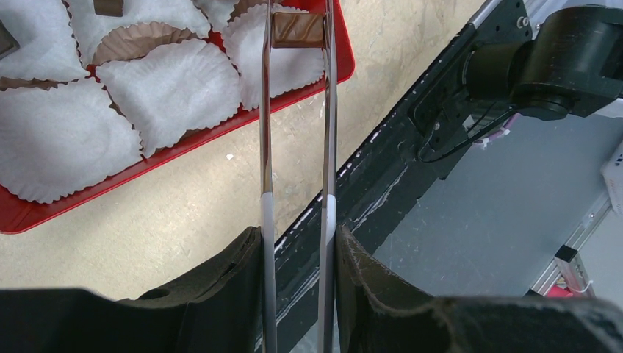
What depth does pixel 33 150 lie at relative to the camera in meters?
0.209

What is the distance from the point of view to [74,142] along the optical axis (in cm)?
21.9

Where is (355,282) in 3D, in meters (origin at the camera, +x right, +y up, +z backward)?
(0.010, -0.027, -0.083)

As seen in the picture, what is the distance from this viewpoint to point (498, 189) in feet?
1.529

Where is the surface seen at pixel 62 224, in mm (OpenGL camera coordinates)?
(-192, -34, -237)

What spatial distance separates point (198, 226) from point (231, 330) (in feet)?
0.719

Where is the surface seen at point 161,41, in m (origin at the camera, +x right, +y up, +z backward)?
(-0.108, 0.096, -0.219)

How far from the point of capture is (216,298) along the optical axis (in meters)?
0.070

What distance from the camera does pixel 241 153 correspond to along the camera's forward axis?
28.4cm

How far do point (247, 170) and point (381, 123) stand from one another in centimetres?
15.5

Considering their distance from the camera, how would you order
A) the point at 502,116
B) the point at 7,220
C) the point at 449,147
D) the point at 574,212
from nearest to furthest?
1. the point at 7,220
2. the point at 502,116
3. the point at 449,147
4. the point at 574,212

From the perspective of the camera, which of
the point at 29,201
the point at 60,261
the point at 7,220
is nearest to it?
the point at 7,220

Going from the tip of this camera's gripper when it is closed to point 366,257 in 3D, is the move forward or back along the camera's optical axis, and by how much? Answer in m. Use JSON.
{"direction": "back", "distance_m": 0.046}

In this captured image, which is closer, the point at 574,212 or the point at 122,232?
the point at 122,232

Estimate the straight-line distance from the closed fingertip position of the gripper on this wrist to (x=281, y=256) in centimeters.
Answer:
19.5

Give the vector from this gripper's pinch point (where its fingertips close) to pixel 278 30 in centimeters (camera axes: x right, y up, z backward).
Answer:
(-1.1, 9.9, -0.8)

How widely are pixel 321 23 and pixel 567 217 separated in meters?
0.666

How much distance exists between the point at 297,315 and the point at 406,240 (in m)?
0.165

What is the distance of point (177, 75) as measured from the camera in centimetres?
22.5

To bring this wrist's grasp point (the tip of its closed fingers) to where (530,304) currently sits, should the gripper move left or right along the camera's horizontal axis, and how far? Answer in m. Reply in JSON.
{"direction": "right", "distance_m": 0.030}

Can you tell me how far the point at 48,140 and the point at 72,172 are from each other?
1.01 inches

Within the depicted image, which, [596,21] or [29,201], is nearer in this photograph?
[29,201]

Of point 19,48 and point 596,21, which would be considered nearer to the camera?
point 19,48

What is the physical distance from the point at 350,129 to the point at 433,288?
0.284 meters

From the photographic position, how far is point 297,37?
156mm

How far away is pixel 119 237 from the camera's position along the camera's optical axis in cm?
25.7

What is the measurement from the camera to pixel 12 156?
0.205m
